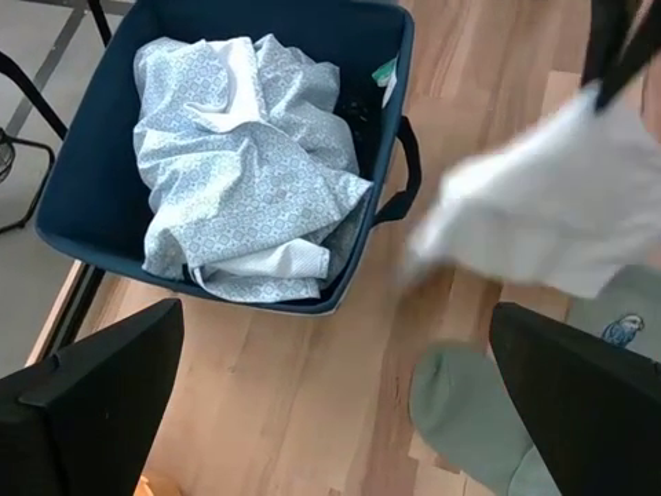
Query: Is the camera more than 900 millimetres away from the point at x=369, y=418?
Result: no
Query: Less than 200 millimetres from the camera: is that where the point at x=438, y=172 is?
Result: no
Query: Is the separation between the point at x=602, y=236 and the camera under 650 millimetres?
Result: yes
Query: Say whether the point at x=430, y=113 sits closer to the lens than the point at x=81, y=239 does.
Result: no
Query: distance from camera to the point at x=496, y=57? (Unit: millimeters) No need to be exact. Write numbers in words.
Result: five hundred twenty millimetres
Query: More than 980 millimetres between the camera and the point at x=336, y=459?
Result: no
